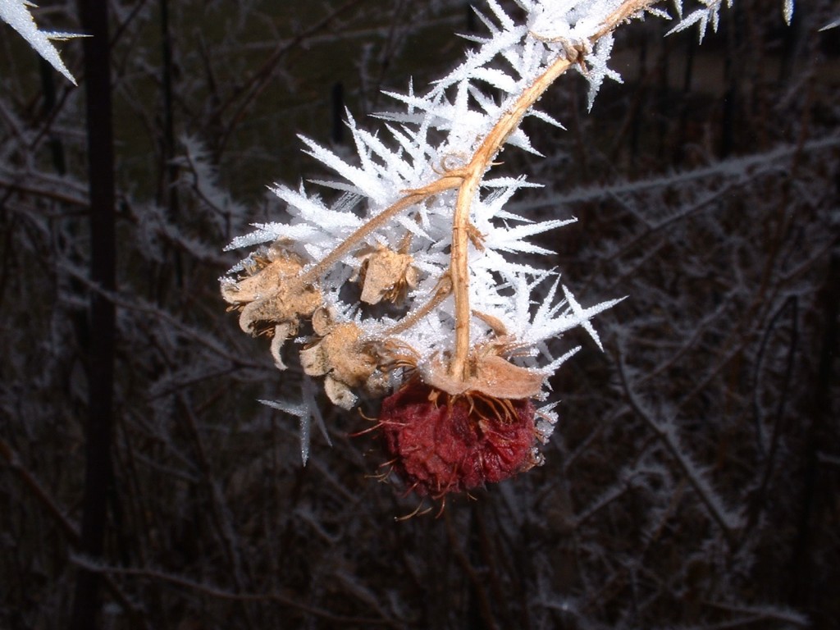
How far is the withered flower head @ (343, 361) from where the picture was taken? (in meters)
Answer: Approx. 0.110 m
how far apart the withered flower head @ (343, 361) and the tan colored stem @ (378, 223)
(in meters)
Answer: Approx. 0.014 m
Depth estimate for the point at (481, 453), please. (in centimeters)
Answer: Approx. 11.1 cm
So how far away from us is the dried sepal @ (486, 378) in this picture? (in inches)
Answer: Approx. 4.2 in
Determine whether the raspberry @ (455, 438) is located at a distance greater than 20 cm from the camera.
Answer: No
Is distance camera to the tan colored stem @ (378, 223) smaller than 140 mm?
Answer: Yes
